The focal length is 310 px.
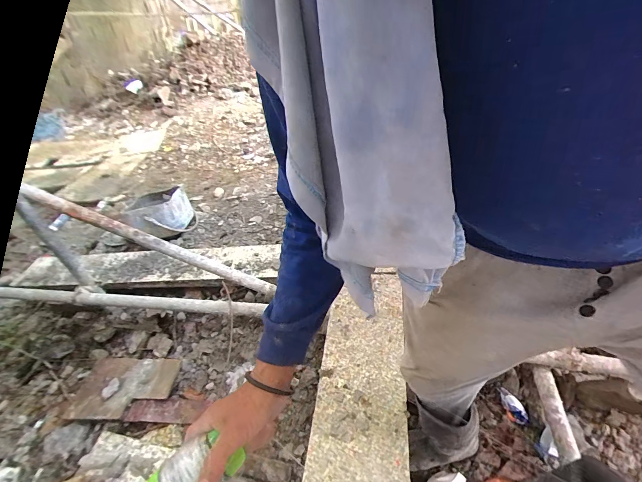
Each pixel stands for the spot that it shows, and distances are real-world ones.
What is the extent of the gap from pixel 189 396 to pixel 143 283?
570 mm

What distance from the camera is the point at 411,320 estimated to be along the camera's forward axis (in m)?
0.620

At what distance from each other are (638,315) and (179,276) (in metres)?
1.455

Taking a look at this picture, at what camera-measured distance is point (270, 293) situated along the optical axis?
49.17 inches

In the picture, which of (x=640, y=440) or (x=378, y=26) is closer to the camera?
(x=378, y=26)

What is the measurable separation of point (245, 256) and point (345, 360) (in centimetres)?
71.8

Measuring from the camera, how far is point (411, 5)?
0.141 m

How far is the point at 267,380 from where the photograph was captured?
403mm

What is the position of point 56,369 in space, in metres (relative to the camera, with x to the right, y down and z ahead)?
(-1.091, 0.531, 1.291)

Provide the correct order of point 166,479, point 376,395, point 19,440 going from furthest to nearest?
point 19,440 > point 376,395 > point 166,479

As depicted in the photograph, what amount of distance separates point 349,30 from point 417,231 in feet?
0.371

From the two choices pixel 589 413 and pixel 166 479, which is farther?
pixel 589 413

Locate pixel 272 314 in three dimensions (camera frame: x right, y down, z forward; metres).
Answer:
(-0.065, 0.099, 0.420)

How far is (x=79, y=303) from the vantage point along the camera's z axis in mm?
1317

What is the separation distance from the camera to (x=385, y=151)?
0.175 meters

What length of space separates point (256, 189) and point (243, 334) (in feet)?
3.854

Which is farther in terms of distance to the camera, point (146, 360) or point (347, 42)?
point (146, 360)

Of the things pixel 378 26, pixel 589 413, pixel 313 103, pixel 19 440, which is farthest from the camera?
pixel 19 440

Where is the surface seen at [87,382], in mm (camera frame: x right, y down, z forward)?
(-936, 566, 1255)

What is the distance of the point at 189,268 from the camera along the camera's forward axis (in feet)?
4.688

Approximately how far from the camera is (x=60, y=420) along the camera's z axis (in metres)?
1.156

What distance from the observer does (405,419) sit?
826 millimetres

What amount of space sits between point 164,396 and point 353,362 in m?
0.712
